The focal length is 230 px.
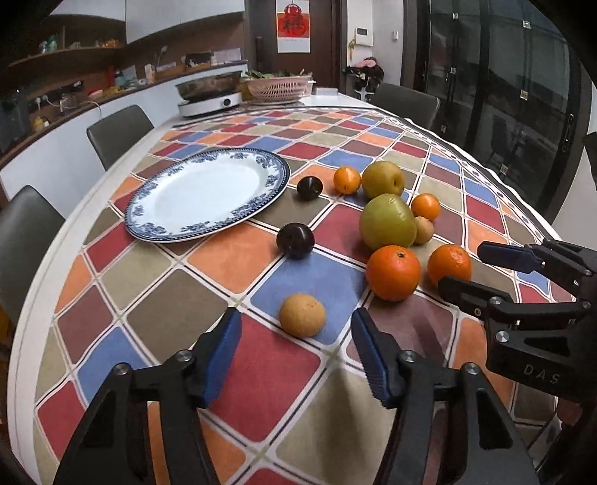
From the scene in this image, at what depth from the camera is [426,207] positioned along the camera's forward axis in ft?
0.671

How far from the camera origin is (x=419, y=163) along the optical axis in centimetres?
33.5

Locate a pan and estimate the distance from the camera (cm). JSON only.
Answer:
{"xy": [211, 85], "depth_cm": 58.2}

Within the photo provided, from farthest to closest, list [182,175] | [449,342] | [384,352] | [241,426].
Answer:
1. [182,175]
2. [449,342]
3. [241,426]
4. [384,352]

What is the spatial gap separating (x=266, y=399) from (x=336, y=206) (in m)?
0.192

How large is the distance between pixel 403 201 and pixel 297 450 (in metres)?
0.189

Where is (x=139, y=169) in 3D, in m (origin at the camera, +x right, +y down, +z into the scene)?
(-0.314, -0.169, 0.360)

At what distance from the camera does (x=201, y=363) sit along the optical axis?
0.233 feet

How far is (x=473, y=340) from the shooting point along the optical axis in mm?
125

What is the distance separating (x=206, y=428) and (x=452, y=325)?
180 millimetres

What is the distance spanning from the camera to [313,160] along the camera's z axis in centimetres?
32.1

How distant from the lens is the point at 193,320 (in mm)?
148

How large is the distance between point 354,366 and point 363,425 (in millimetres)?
38

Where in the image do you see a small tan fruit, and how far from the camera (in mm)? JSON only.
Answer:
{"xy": [302, 315], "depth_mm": 130}

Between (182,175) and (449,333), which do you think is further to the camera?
(182,175)

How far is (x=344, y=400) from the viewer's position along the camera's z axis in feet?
0.364

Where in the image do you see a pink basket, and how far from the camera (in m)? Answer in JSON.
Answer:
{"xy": [278, 87], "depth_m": 0.622}

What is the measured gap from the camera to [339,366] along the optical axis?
126 mm

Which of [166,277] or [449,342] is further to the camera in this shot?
[166,277]

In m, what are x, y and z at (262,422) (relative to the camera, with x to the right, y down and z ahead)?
(-0.019, 0.094, 0.103)

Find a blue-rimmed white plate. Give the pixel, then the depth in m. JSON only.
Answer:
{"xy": [208, 194], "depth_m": 0.258}
